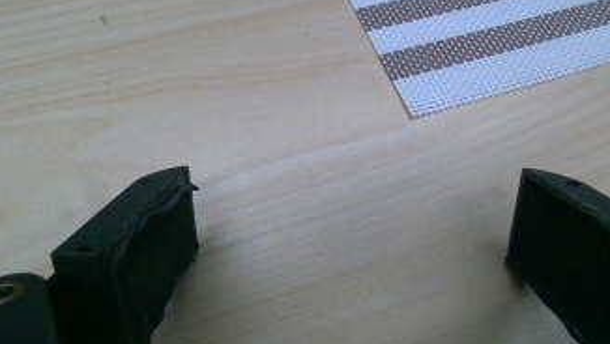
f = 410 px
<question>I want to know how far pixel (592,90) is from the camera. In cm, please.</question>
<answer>It's about 12.4 cm away.</answer>
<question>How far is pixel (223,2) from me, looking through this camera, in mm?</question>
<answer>Looks like 146 mm.</answer>
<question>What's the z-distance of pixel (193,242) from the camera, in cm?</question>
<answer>10.0 cm from the camera.</answer>
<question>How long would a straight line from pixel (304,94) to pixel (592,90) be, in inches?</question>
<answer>Estimated: 3.6 in.</answer>
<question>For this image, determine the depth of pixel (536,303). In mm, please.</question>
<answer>The camera is 95 mm from pixel (536,303).</answer>
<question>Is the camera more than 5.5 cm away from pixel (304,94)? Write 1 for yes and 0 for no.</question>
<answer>1</answer>
